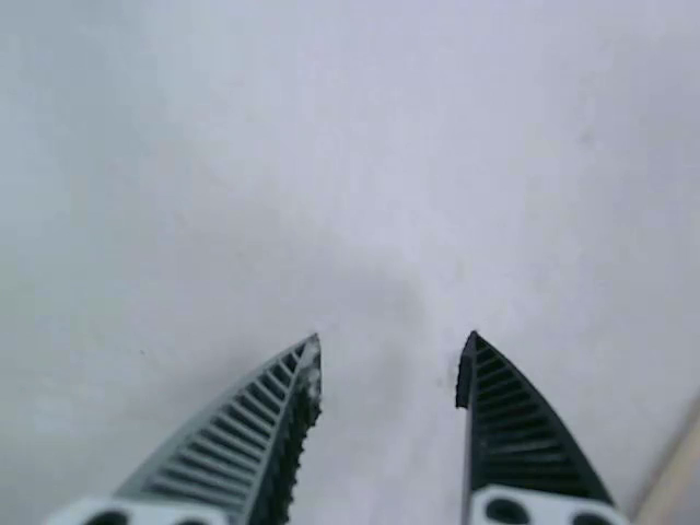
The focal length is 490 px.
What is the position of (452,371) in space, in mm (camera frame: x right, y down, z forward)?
(34, 36, 167)

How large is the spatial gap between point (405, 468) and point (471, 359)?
0.070m

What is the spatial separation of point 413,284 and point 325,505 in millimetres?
79

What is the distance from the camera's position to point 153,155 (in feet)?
0.560

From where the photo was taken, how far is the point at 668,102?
171mm

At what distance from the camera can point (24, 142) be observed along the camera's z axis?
0.170m

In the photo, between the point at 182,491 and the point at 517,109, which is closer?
the point at 182,491

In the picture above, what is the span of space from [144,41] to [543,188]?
5.81 inches

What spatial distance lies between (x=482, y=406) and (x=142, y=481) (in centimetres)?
6.4

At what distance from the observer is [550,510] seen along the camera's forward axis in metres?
0.074

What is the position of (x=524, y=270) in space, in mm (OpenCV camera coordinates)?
(59, 2, 169)

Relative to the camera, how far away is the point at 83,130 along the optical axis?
17.1 cm

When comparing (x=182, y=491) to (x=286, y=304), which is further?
(x=286, y=304)

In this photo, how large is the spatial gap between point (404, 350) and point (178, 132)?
0.354 ft

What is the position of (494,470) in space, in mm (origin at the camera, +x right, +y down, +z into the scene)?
(24, 35, 85)

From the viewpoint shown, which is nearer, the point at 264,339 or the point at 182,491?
the point at 182,491

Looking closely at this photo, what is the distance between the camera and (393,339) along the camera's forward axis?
16.8 cm

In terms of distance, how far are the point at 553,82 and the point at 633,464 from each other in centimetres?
13.1

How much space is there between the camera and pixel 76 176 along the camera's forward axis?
17.0 cm

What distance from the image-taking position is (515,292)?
16.8cm

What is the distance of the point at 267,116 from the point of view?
173mm
